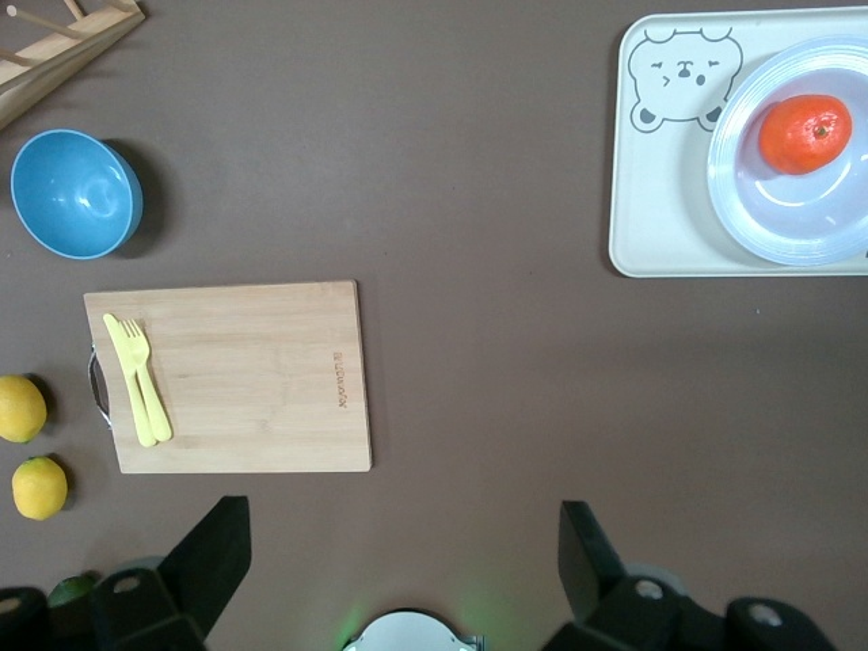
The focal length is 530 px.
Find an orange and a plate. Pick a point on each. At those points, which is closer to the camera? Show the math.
Orange: at (806, 132), depth: about 50.4 cm
Plate: at (806, 220), depth: about 57.0 cm
Depths: 50.4 < 57.0
Closer: orange
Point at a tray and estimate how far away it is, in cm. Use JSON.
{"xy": [667, 233], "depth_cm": 58.0}
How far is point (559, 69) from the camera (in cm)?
55.1
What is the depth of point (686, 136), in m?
0.559
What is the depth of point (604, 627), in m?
0.090
